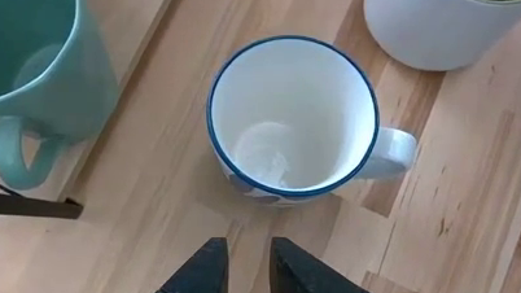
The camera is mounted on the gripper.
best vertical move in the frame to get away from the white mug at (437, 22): down
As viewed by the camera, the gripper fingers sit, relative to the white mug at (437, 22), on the left.
